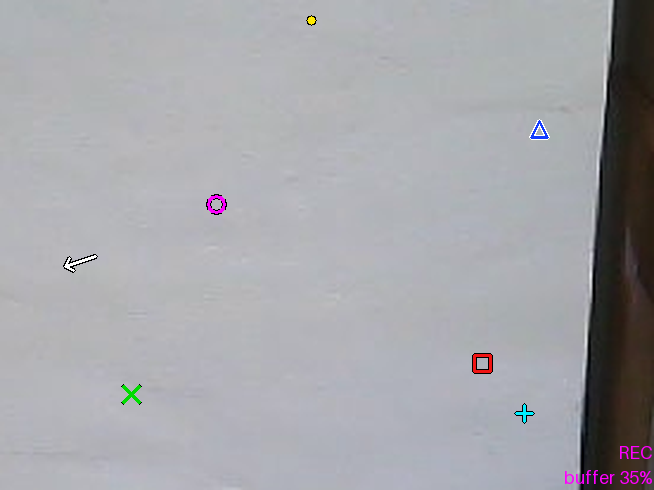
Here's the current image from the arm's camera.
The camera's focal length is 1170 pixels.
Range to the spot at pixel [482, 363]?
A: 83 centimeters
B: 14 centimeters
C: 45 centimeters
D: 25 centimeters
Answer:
A
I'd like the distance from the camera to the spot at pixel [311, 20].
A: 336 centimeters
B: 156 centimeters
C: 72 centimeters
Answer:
C
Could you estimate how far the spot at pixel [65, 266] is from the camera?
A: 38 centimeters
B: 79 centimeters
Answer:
B
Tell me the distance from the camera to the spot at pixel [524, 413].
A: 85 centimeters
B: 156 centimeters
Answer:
A
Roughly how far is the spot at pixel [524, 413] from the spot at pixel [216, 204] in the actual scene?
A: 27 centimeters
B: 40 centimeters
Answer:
A
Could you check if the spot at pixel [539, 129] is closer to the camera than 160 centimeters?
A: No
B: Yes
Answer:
B
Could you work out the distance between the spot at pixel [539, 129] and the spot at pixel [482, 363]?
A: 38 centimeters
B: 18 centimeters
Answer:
B
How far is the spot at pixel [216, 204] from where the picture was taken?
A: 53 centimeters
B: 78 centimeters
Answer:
B
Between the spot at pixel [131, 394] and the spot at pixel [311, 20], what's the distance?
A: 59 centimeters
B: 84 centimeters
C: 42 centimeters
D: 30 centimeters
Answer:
D
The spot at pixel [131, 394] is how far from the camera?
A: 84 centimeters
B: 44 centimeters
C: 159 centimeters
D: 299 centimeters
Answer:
A
